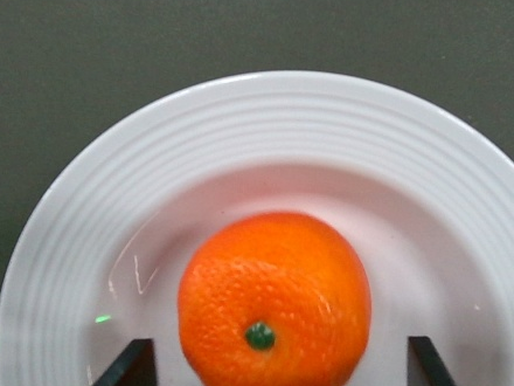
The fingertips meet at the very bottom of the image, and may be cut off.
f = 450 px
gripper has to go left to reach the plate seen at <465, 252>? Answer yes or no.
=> no
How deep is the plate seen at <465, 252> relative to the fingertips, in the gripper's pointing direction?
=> Approx. 7 mm.
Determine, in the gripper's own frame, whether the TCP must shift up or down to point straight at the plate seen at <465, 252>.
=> Up.
